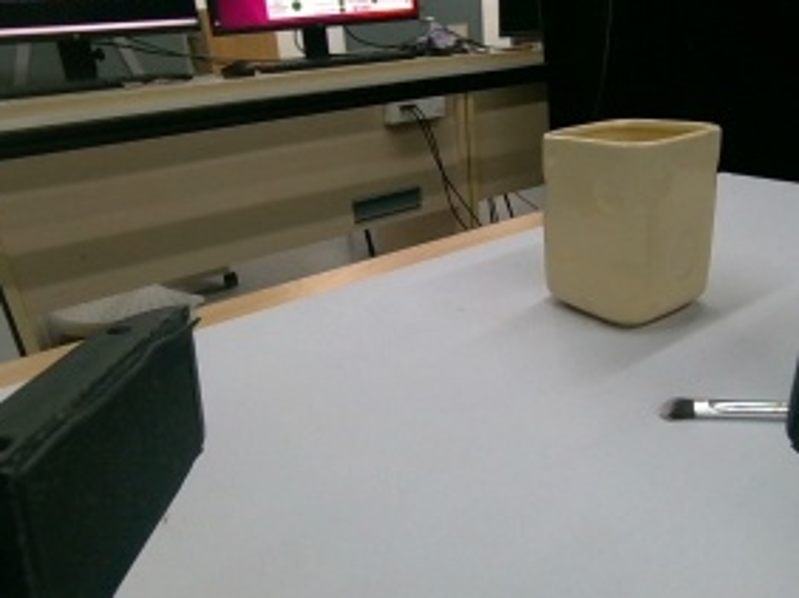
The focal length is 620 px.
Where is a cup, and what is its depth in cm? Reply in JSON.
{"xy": [630, 216], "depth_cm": 33.4}
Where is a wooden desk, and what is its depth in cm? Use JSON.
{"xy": [253, 162], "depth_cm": 145.2}
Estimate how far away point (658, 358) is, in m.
0.332
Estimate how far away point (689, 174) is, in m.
0.340
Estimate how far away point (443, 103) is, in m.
1.660
